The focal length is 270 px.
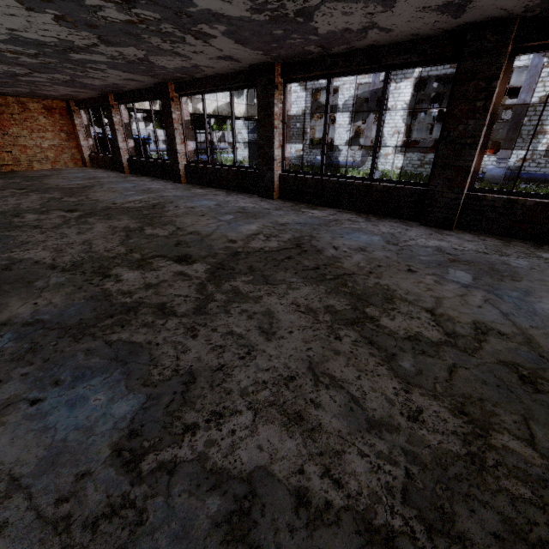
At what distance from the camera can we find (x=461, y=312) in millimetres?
2850

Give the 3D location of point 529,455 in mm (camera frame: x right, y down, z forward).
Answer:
(1454, 1034, 1564)

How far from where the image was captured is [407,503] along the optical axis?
1356mm

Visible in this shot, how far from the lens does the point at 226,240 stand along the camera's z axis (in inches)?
187

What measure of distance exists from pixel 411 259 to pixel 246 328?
2.85 m

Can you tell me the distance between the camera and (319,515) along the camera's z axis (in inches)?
51.6

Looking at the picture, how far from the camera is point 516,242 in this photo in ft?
15.8

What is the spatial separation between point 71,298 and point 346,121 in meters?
27.2

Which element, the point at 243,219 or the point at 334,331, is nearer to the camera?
the point at 334,331

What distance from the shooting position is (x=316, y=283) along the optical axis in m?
3.39

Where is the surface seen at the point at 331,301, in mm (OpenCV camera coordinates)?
(627, 297, 3020)

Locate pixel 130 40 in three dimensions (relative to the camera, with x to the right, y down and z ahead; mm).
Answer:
(-2693, -4381, 5145)

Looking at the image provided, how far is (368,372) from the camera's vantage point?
6.91 ft

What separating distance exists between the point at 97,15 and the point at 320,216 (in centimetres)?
498

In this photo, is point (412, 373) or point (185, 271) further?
point (185, 271)

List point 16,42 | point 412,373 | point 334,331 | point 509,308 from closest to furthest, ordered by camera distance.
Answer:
point 412,373 → point 334,331 → point 509,308 → point 16,42

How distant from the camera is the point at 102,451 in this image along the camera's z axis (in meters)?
1.56

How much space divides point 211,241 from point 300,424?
3574 millimetres

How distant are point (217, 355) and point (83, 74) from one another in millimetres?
10061

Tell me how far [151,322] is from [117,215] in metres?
4.60

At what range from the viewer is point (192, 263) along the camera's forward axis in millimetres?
3881

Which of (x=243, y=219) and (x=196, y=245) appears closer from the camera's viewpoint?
(x=196, y=245)

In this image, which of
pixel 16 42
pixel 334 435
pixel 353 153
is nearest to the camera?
pixel 334 435
